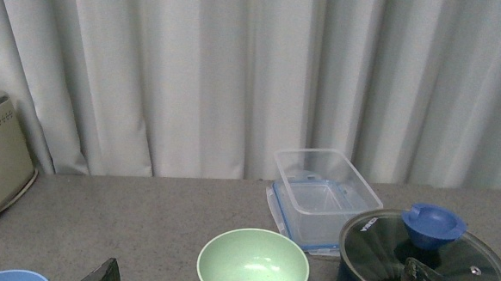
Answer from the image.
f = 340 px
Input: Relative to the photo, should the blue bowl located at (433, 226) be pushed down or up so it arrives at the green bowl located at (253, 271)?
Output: Down
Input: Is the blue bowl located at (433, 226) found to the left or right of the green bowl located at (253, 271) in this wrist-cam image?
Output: Right
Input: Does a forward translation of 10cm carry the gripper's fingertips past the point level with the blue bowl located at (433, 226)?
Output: Nope
